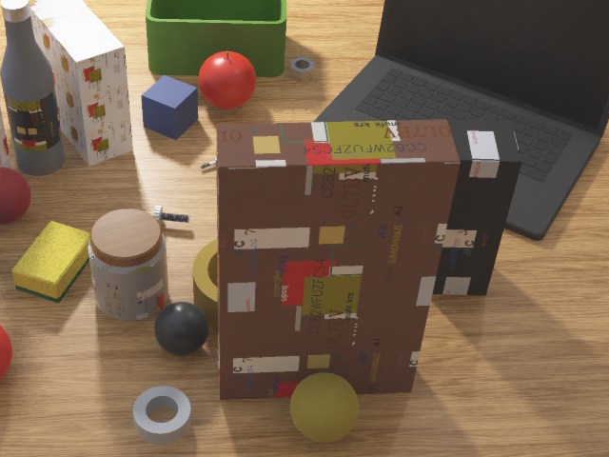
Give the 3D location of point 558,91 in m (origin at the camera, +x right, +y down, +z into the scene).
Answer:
(0.331, -0.178, 1.348)

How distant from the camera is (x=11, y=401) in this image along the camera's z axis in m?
1.018

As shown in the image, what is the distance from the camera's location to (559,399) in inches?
41.70

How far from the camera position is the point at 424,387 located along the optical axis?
106.0cm

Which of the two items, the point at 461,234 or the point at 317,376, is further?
the point at 461,234

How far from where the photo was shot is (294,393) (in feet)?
3.237

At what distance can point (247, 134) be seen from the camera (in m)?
0.844

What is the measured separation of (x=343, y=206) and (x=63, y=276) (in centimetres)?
39.0

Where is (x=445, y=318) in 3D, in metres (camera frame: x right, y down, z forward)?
(0.155, 0.099, 1.129)

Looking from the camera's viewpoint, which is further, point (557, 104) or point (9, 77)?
point (557, 104)

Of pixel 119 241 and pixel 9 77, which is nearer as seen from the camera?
pixel 119 241

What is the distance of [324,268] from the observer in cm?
90.8

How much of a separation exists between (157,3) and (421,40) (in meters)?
0.379

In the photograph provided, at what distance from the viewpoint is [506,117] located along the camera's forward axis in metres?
1.368

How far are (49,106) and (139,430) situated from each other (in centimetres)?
42.4

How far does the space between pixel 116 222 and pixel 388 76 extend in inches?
20.28

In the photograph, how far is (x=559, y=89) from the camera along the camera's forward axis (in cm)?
134.5

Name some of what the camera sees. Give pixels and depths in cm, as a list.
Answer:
- bottle (29, 95): 117.1 cm
- laptop (504, 78): 137.6 cm
- box (86, 77): 118.4 cm
